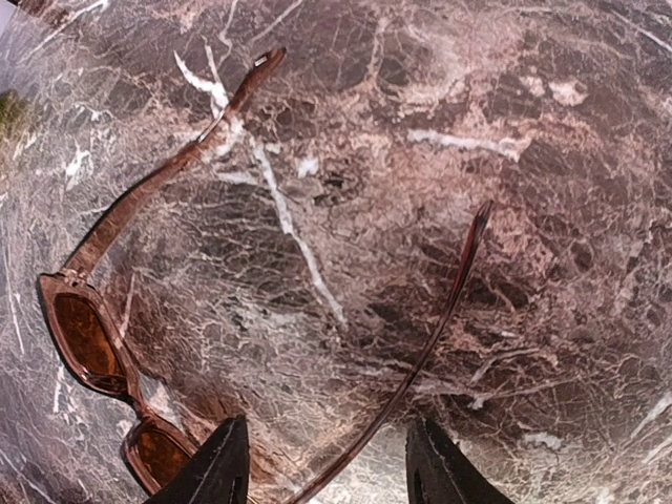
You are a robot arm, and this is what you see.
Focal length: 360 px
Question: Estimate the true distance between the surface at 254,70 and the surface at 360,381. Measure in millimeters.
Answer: 141 millimetres

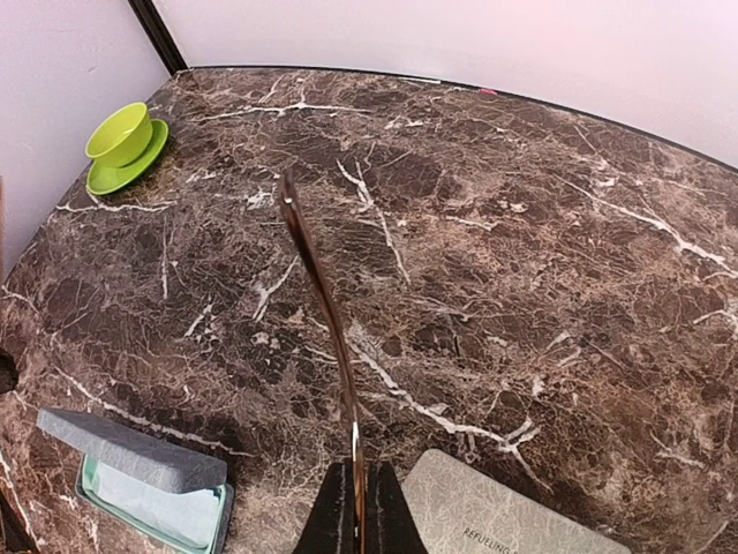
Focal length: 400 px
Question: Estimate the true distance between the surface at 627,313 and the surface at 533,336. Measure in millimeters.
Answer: 88 millimetres

